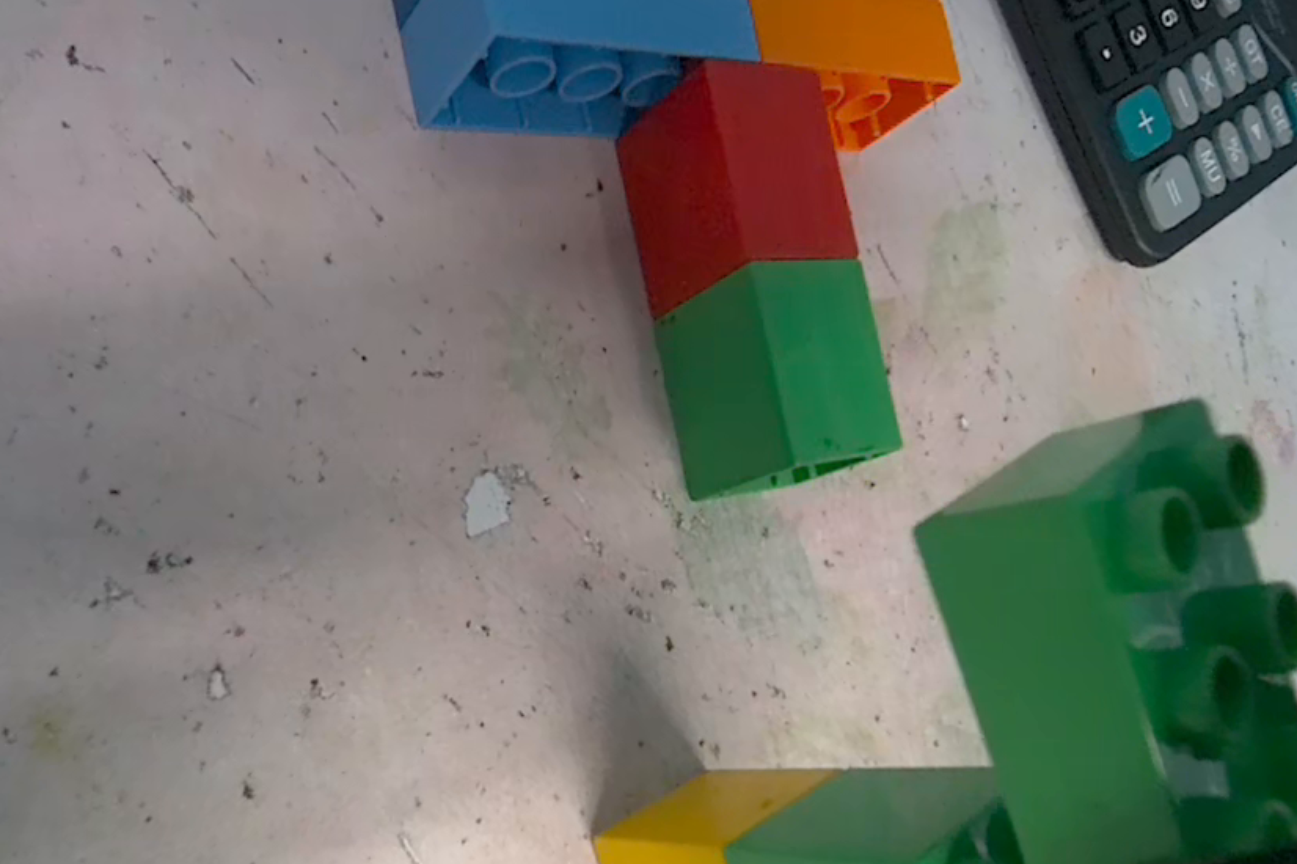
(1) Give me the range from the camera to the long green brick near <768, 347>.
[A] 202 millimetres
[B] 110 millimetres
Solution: A
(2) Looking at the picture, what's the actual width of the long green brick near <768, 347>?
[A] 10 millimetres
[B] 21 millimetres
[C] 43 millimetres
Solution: C
